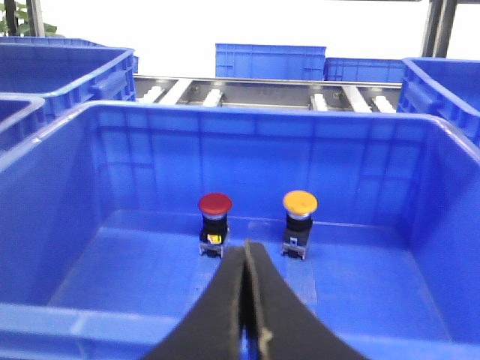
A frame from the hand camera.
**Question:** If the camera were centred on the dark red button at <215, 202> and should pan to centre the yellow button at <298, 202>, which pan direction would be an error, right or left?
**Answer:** left

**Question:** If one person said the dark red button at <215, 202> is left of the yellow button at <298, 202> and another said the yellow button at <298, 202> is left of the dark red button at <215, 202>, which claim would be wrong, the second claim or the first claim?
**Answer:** the second claim

